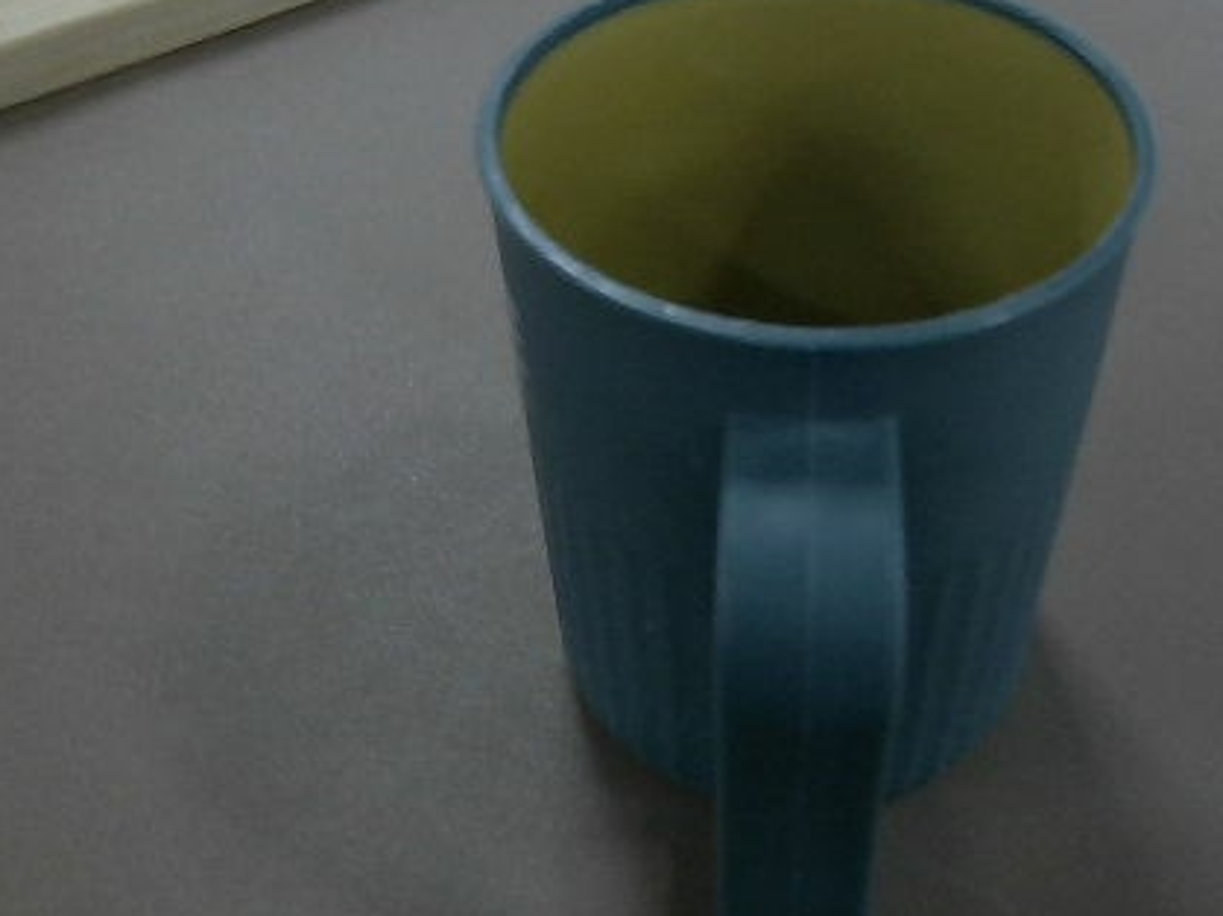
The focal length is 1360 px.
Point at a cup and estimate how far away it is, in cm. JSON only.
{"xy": [820, 203], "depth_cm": 21.7}
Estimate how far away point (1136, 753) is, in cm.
20.8
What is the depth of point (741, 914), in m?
0.16
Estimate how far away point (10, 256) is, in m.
0.29
